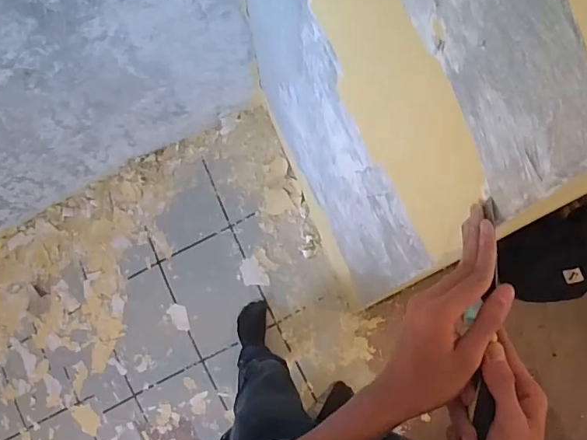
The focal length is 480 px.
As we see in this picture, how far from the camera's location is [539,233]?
52.62 inches

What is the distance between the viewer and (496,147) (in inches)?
11.89

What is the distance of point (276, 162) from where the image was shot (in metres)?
1.64

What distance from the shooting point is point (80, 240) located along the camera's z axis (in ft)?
5.27

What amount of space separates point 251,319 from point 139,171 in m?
0.65

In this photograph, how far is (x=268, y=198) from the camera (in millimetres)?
1623

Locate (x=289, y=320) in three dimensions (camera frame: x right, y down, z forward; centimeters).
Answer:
(-1.5, 32.3, 152.3)

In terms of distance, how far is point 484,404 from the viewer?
1.017ft

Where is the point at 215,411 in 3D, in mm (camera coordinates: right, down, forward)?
(-267, 610, 1455)

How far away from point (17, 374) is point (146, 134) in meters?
1.00

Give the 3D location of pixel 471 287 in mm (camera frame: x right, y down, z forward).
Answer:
(126, 47, 320)

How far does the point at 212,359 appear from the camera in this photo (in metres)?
1.51

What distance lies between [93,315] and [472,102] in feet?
5.08

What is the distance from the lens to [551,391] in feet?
4.49

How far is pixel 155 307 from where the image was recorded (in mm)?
1532

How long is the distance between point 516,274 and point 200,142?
3.756 feet
